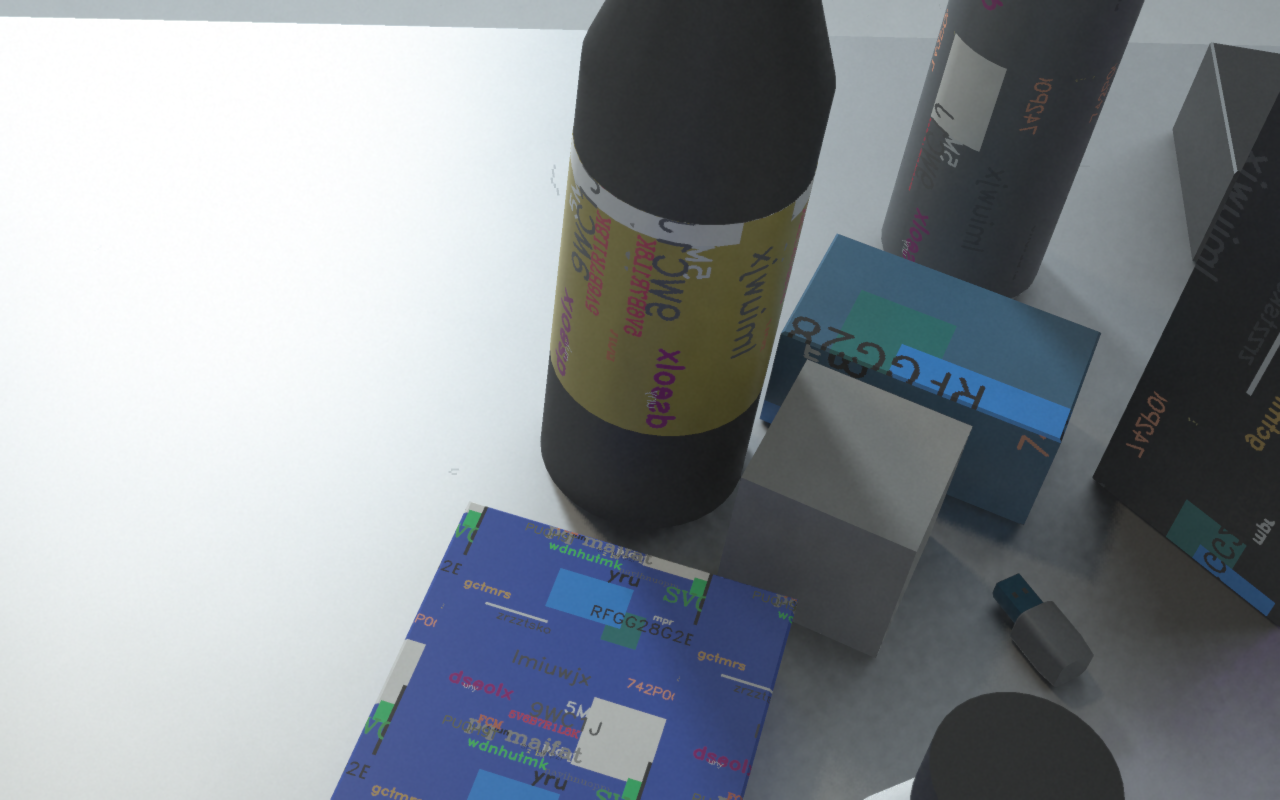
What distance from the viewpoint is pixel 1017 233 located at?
0.53 metres

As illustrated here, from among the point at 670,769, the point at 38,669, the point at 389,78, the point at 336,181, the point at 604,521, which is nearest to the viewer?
the point at 670,769

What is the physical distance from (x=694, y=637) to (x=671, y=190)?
109mm

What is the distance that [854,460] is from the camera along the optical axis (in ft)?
1.45

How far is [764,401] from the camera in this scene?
19.86 inches

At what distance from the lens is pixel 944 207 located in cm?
52.5

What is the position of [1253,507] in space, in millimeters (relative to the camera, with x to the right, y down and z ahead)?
(168, 29, 467)

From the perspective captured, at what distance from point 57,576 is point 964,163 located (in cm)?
28.3

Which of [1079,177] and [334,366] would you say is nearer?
[334,366]

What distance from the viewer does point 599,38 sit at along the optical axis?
385 millimetres

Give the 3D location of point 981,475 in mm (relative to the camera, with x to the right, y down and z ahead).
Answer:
(98, 22, 488)

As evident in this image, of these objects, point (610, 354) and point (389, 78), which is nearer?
point (610, 354)

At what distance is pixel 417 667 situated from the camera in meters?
0.40

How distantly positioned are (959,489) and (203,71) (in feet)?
0.98

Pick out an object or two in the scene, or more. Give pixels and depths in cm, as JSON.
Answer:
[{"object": "cube", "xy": [842, 503], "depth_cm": 43.1}, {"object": "box", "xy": [944, 363], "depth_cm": 48.2}]

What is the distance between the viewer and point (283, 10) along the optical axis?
2.16 metres

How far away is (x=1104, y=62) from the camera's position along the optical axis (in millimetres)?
484

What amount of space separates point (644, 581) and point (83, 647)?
0.472ft
